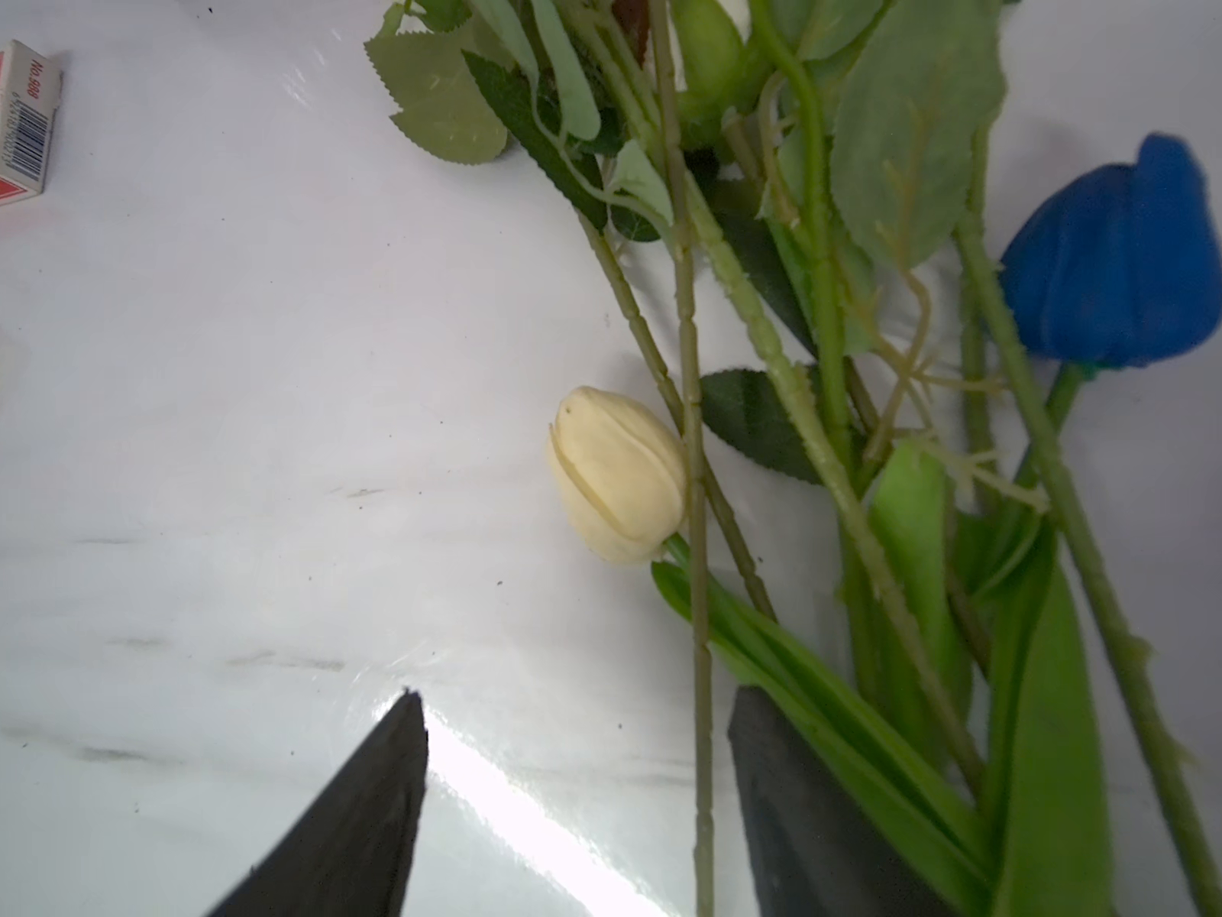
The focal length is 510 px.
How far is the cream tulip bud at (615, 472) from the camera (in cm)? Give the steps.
True span ≈ 3.2 cm
Edge pixels: (560, 492), (682, 450)
Span in the image = √((682 - 560)² + (492 - 450)²) = 129 px
Distance = focal length × true span / span in the image = 510 × 3.2 / 129 = 12.7 cm
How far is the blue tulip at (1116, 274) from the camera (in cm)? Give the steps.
True span ≈ 3.9 cm
Edge pixels: (1085, 174), (1144, 364)
Span in the image = √((1144 - 1085)² + (364 - 174)²) = 199 px
Distance = focal length × true span / span in the image = 510 × 3.9 / 199 = 10.0 cm
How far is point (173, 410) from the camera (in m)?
0.200
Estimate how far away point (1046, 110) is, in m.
0.137
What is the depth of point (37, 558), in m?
0.205
